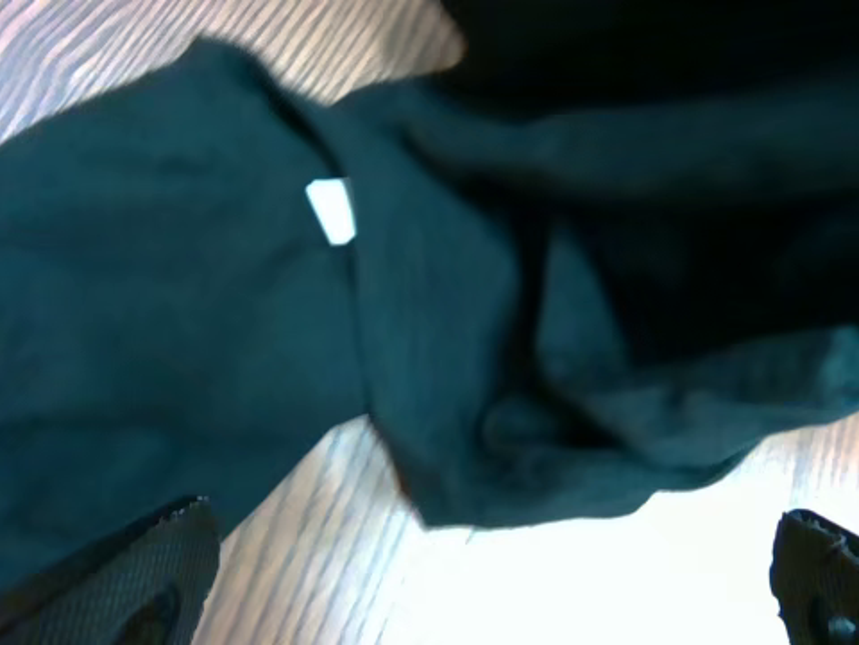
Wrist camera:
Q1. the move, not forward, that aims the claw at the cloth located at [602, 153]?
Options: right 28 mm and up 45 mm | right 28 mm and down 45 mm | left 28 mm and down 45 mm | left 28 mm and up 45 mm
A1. right 28 mm and up 45 mm

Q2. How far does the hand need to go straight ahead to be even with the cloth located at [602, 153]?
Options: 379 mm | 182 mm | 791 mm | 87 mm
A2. 87 mm

